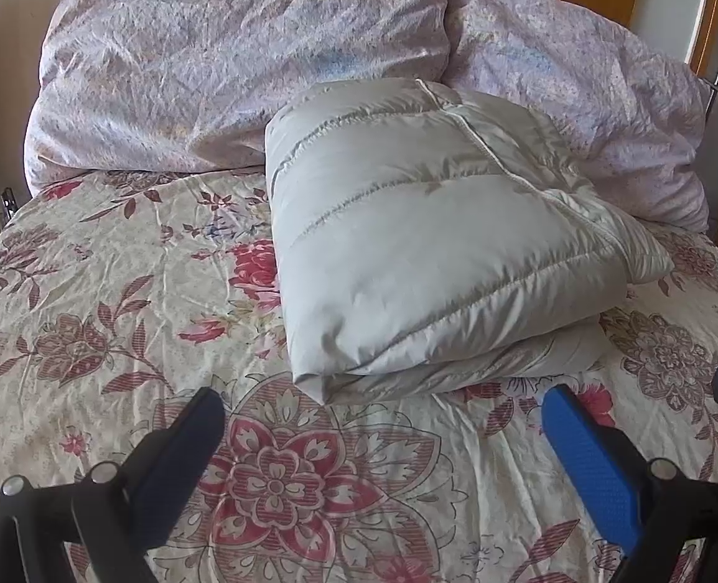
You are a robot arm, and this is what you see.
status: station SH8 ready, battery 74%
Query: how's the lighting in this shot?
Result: soft daylight, fairly even
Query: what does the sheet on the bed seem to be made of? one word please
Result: fabric
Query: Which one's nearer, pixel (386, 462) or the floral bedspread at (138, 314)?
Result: Pixel (386, 462).
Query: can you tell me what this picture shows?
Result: a folded, puffy off-white quilted item lies on a bed with a floral sheet and pillows behind it, with two blue-padded gripper fingers in the foreground.
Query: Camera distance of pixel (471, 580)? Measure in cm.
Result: 15.6 cm.
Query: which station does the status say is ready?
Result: the station that's ready is SH8.
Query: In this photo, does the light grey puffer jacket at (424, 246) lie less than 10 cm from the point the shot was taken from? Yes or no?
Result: No.
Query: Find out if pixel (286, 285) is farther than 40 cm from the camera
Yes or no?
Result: No.
